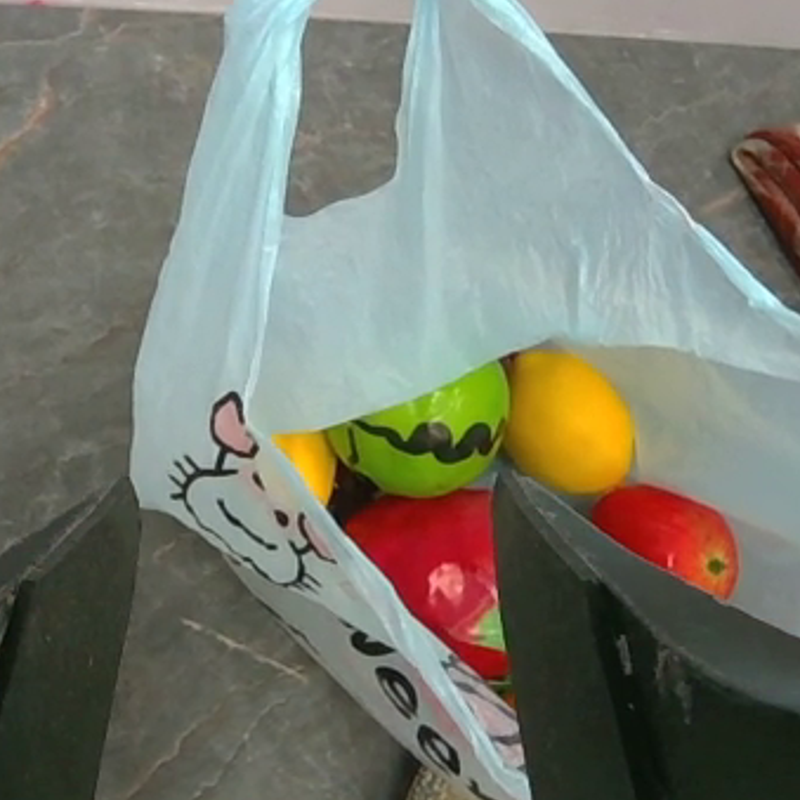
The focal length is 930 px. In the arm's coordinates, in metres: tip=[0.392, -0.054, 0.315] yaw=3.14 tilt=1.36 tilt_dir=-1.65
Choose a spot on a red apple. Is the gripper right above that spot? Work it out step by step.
Red apple: pixel (669, 532)
Going straight down, the gripper lands at: (91, 723)
Offset right in the image ≈ 0.246 m
Offset up in the image ≈ 0.082 m
Image right, in the arm's axes = (cos(yaw), sin(yaw)) = (cos(3.14), sin(3.14)) = (-1.000, 0.002)
Image up, in the arm's axes = (-sin(yaw), cos(yaw)) = (-0.002, -1.000)
Move = offset right · image right + offset up · image up = 0.246 · (-1.000, 0.002) + 0.082 · (-0.002, -1.000) = (-0.246, -0.082) m
Target = tip + move = (0.392, -0.054) + (-0.246, -0.082) = (0.146, -0.136) m
Length of the move = √((-0.246)² + (-0.082)²) = 0.259 m
Lined up (within 0.02 m)? 0.259 ≥ 0.02, so no
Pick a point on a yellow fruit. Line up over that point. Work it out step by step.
Yellow fruit: pixel (569, 418)
Going straight down, the gripper lands at: (91, 723)
Offset right in the image ≈ 0.191 m
Offset up in the image ≈ 0.128 m
Image right, in the arm's axes = (cos(yaw), sin(yaw)) = (cos(3.14), sin(3.14)) = (-1.000, 0.002)
Image up, in the arm's axes = (-sin(yaw), cos(yaw)) = (-0.002, -1.000)
Move = offset right · image right + offset up · image up = 0.191 · (-1.000, 0.002) + 0.128 · (-0.002, -1.000) = (-0.191, -0.128) m
Target = tip + move = (0.392, -0.054) + (-0.191, -0.128) = (0.201, -0.182) m
Length of the move = √((-0.191)² + (-0.128)²) = 0.230 m
Already lined up (within 0.02 m)? 0.230 ≥ 0.02, so no
